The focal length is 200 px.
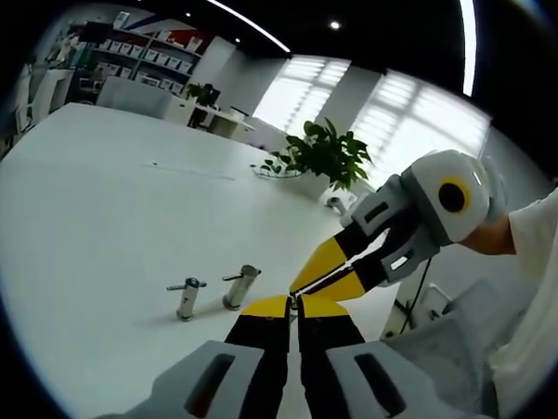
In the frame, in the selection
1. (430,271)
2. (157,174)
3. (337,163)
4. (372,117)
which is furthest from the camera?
(372,117)

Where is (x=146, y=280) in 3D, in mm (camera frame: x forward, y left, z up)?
(182, 158, -82)

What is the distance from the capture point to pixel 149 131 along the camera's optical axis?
592 mm

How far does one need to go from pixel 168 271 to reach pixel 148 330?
0.088m

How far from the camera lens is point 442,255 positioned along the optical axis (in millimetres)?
1580

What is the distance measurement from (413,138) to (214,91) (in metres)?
3.471

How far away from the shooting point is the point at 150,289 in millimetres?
176

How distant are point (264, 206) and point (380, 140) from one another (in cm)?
232.3

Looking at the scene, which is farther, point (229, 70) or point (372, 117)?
point (229, 70)

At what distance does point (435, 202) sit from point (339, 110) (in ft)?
9.832

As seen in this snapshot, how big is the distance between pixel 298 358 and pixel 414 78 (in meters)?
3.216

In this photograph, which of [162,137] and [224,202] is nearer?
[224,202]

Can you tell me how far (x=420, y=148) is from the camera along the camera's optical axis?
184.6 centimetres

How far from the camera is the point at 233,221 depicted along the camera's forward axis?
0.397 m

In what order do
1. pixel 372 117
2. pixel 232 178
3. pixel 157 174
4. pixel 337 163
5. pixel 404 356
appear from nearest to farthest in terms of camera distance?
pixel 404 356 → pixel 157 174 → pixel 232 178 → pixel 337 163 → pixel 372 117

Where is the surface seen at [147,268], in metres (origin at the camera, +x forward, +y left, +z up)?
(0.195, 0.164, -0.073)

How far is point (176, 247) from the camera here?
25.6cm

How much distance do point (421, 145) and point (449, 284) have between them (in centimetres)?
169.0

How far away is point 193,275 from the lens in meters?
0.231

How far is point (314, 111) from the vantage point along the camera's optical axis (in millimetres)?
2998

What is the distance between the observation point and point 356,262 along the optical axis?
0.435 ft

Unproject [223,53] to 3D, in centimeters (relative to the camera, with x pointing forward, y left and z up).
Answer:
(387.1, 156.5, 414.8)

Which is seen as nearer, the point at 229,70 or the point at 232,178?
the point at 232,178
